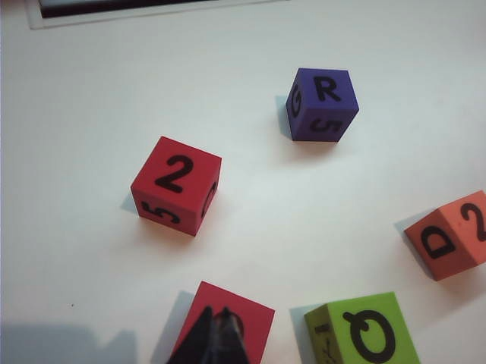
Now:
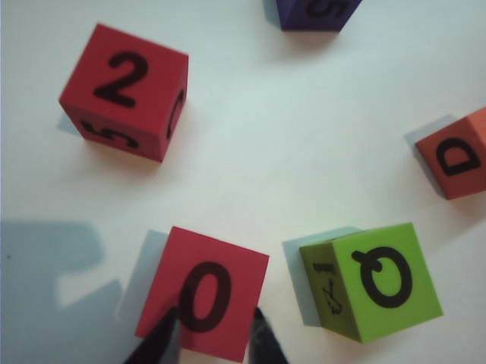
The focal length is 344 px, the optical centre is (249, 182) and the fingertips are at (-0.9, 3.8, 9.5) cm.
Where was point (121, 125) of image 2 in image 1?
[171, 205]
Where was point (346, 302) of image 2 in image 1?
[339, 357]
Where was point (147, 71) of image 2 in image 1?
[192, 168]
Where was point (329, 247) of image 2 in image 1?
[324, 308]
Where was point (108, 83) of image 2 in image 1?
[165, 176]
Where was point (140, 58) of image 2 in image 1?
[188, 159]
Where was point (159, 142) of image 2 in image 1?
[195, 219]
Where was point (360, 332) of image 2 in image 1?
out of view
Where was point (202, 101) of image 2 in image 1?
[230, 191]
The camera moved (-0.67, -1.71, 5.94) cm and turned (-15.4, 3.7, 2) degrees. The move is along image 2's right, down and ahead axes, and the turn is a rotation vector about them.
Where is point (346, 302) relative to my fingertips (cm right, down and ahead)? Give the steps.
Match in image 1: (339, 357)
Lens distortion: small
With the camera's turn undone = (339, 357) rotated by (15.4, -3.7, -2) degrees = (313, 248)
Shift in y = 248 - 302 = -54 px
Pixels from centre = 248 - 182 = 66 px
Depth = (focal length · move down - pixels from centre · move ahead) / shift = (344 · (-1.71) - 66 · 5.94) / (-54) = (-588.24 - 392.04) / (-54) = -980.28 / (-54) = 18.2 cm
Right of the camera = (x - centre x) · depth / focal length = (346 - 249) · 18.2 / 344 = 5.1 cm
Down from the camera = (y - centre y) · depth / focal length = (302 - 182) · 18.2 / 344 = 6.3 cm
Offset = (right, down, depth) - fingertips = (5.1, 6.3, 18.2) - (-0.9, 3.8, 9.5) = (6.0, 2.5, 8.7) cm
Between the fingers? no
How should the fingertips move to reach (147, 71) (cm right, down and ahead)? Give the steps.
Match in image 1: (192, 168)
Lens distortion: small
With the camera's turn undone = (192, 168) rotated by (15.4, -3.7, -2) degrees = (163, 74)
Shift in x = 163 - 147 = 16 px
Pixels from centre = 163 - 249 = -86 px
Depth = (focal length · move right - pixels from centre · move ahead) / shift = (344 · (-0.67) - (-86) · 5.94) / 16 = (-230.48 - (-510.84)) / 16 = 280.36 / 16 = 17.5 cm
Right of the camera = (x - centre x) · depth / focal length = (147 - 249) · 17.5 / 344 = -5.2 cm
Down from the camera = (y - centre y) · depth / focal length = (71 - 182) · 17.5 / 344 = -5.6 cm
Offset = (right, down, depth) - fingertips = (-5.2, -5.6, 17.5) - (-0.9, 3.8, 9.5) = (-4.3, -9.4, 8.0) cm
Between the fingers? no
